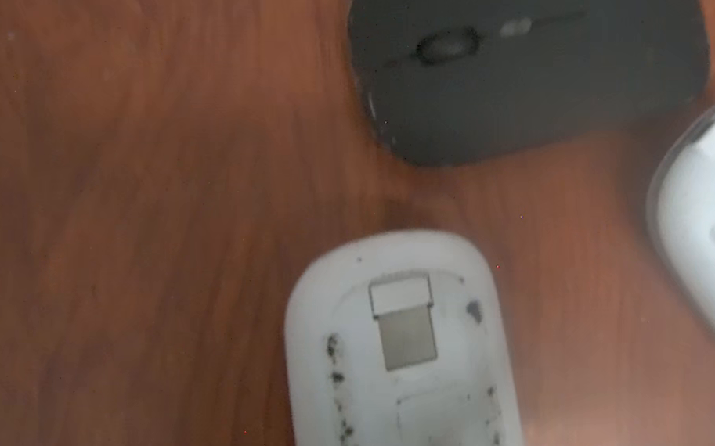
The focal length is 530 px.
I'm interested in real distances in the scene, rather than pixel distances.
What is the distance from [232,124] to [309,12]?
0.119 feet

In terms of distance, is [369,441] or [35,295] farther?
[35,295]

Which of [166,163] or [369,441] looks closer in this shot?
[369,441]

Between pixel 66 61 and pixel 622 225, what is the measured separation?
0.159 m

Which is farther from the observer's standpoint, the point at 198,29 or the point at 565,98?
the point at 198,29

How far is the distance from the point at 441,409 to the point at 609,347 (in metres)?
0.064

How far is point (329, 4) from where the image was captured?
6.06 inches

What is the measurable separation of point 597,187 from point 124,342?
13.5 centimetres

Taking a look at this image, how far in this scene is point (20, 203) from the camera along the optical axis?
0.151 metres

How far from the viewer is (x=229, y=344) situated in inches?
5.91

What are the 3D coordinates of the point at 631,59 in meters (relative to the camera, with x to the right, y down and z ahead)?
(0.074, -0.042, 0.130)

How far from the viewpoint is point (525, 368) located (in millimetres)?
150

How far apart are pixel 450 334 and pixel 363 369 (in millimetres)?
21

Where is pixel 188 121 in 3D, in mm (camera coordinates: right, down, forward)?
(-42, -25, 152)

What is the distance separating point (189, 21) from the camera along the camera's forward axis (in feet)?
0.503

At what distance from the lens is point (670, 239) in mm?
133

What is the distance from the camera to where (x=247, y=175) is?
152 mm

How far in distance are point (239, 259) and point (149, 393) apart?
1.45 inches

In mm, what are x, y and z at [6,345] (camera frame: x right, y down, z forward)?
(-80, 27, 150)

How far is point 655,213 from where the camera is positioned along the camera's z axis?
0.443 ft

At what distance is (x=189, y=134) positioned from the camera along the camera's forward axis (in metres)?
0.152
